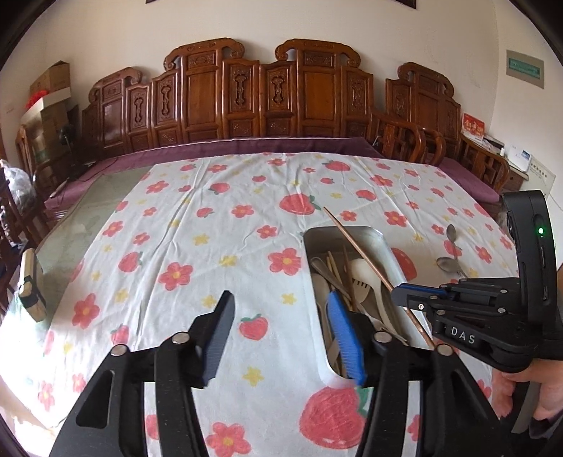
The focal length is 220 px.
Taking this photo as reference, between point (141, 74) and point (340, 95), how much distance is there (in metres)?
1.306

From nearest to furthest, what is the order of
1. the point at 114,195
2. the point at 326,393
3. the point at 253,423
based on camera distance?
1. the point at 253,423
2. the point at 326,393
3. the point at 114,195

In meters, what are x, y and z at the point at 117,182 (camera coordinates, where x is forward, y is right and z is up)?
(0.579, -0.544, 0.162)

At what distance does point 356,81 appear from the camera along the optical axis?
109.0 centimetres

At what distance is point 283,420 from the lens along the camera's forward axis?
158 millimetres

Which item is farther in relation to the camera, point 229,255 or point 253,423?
point 229,255

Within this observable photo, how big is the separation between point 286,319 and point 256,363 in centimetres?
6.7

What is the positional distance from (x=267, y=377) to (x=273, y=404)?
0.032 meters

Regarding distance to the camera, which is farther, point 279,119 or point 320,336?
point 279,119

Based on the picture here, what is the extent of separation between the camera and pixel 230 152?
3.320 ft

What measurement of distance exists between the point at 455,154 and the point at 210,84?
1.774 meters

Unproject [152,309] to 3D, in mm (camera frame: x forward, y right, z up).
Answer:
(253, -179, -110)

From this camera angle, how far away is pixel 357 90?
3.659 feet

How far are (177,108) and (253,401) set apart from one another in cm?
145.8

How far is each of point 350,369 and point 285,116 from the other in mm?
1324

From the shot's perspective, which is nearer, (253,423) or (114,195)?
(253,423)

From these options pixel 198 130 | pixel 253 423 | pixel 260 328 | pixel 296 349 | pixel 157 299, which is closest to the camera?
pixel 253 423

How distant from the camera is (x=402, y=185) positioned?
21.61 inches

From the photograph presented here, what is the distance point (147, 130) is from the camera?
1.150 metres

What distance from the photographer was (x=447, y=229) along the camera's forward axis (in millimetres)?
388

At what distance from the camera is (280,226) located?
397 millimetres

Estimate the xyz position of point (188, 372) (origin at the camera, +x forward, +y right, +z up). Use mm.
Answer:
(64, -35, -53)

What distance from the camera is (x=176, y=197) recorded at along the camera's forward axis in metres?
0.479
